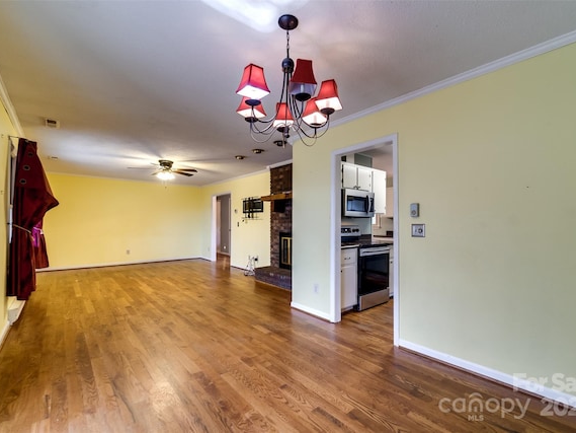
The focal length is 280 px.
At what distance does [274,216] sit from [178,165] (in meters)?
2.30

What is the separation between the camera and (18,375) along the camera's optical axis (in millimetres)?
2219

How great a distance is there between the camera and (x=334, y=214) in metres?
3.35

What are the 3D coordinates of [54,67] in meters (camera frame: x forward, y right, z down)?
(2.23, -1.85, -1.18)

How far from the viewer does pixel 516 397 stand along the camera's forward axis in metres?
1.92

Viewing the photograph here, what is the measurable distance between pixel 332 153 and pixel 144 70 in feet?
6.90

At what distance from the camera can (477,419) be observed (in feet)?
5.62

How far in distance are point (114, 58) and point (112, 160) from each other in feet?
12.9

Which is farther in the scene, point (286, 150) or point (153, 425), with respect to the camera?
point (286, 150)

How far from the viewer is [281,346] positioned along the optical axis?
8.88 feet

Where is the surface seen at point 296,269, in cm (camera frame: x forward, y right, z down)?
(390, 12, 74)

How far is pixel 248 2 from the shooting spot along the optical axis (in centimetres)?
153

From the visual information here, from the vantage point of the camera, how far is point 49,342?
283 cm

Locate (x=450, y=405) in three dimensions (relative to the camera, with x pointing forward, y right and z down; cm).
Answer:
(184, 110, 127)

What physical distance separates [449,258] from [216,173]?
5.72 meters

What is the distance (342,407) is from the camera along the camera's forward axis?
1828 mm

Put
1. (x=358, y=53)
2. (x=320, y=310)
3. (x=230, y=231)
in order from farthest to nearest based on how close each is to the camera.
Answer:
(x=230, y=231)
(x=320, y=310)
(x=358, y=53)

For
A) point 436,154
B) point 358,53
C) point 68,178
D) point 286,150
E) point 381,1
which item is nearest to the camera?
point 381,1

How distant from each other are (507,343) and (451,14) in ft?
7.55

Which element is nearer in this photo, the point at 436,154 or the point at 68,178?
the point at 436,154

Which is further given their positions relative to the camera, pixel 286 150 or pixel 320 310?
pixel 286 150

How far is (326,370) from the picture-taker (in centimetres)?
227

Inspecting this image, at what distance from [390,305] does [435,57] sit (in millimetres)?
3194
